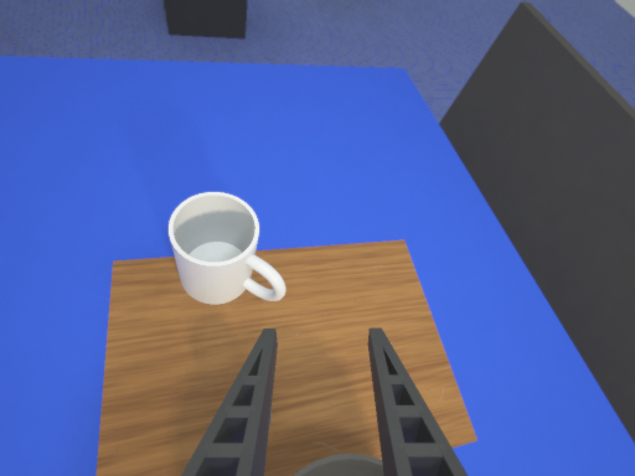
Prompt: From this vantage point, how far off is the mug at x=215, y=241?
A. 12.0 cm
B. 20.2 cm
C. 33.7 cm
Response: C

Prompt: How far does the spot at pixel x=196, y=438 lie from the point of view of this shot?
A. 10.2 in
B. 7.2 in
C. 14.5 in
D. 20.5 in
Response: A

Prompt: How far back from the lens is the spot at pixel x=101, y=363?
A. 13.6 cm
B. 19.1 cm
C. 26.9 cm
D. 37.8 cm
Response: C

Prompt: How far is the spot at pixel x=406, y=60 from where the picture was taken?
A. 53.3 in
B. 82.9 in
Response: B

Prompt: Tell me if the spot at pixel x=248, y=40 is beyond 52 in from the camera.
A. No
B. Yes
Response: B

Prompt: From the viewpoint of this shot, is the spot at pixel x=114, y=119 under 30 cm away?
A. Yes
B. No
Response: B

